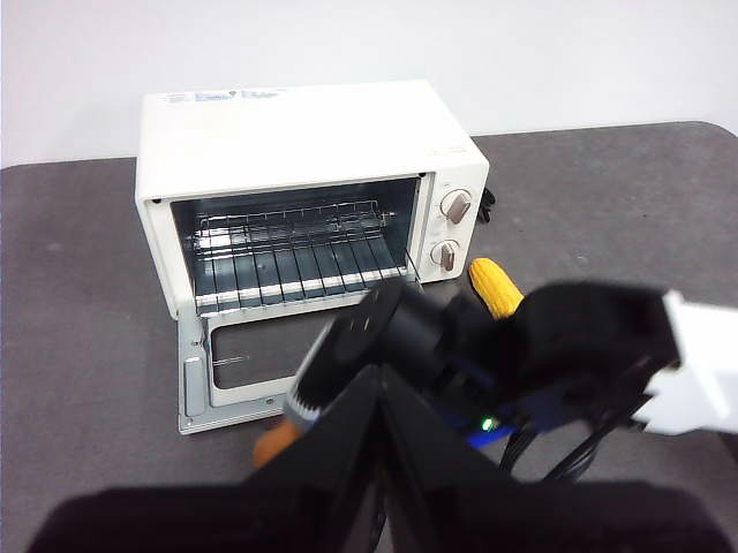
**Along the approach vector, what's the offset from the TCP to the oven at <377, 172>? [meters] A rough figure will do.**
I'd say 0.43 m.

